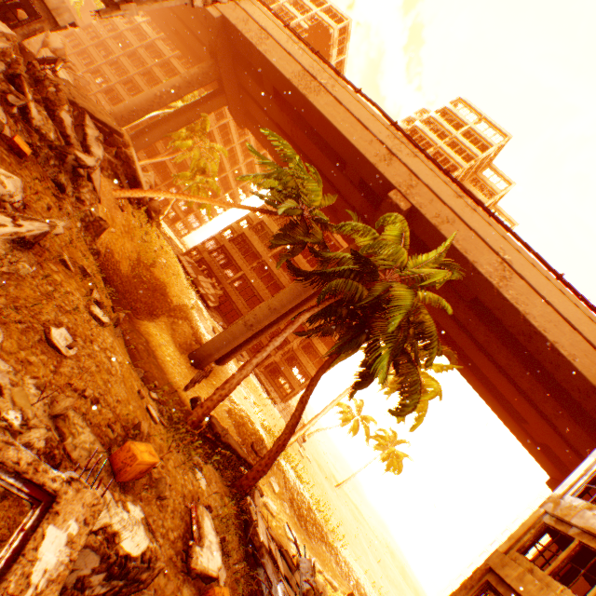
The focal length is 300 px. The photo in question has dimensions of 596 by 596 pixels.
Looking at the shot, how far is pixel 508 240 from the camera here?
59.3ft

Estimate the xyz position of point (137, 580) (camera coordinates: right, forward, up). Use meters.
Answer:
(-1.80, 3.34, -3.17)

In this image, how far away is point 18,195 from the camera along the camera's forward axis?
558cm

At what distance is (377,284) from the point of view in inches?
482

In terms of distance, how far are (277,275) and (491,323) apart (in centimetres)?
2307

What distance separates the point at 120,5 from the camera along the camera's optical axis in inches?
503

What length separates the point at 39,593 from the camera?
2164 millimetres

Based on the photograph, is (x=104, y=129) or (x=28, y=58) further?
(x=104, y=129)

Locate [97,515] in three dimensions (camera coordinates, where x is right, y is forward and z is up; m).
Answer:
(-1.81, 2.69, -1.96)

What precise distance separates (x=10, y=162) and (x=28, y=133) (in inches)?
96.4

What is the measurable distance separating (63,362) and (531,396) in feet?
85.4

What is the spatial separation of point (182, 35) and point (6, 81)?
41084 millimetres

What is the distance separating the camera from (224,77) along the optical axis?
99.2ft

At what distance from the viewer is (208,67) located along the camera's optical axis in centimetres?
2892

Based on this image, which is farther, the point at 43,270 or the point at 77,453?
the point at 43,270

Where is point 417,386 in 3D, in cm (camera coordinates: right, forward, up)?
(457, 1138, -336)

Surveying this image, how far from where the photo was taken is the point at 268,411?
27641 millimetres

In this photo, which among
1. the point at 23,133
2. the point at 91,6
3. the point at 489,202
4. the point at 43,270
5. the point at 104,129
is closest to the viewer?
the point at 43,270

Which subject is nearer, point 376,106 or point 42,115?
point 42,115

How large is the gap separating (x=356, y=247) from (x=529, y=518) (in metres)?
17.2

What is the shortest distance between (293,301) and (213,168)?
21681 millimetres

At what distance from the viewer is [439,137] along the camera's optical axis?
149ft

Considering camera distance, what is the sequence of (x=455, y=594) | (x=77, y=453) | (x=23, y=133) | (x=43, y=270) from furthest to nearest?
(x=455, y=594), (x=23, y=133), (x=43, y=270), (x=77, y=453)
